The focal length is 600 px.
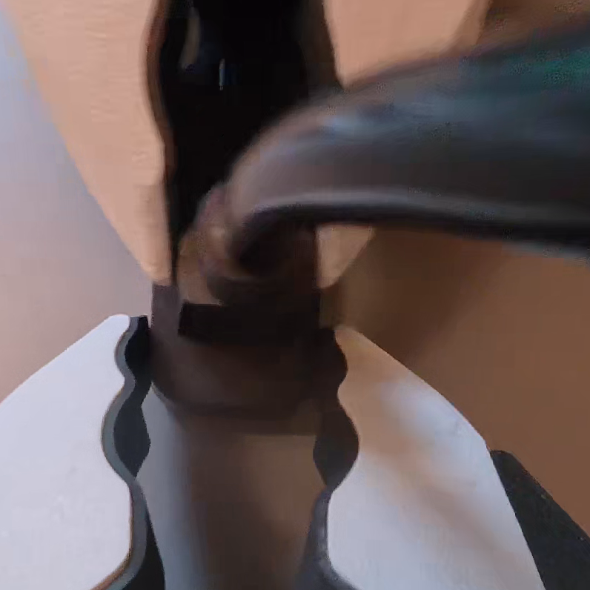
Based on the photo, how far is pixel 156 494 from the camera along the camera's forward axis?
14.1 cm

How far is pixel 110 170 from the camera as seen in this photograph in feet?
0.31

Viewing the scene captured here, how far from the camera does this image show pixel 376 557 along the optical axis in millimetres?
72

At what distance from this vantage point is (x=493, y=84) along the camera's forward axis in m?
0.04

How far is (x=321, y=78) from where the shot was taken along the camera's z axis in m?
0.09

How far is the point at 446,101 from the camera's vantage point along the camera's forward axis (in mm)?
43
